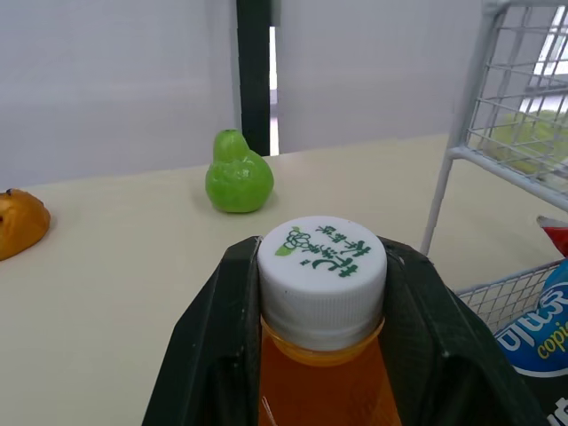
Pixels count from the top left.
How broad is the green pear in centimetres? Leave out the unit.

7.0

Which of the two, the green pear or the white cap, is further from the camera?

green pear

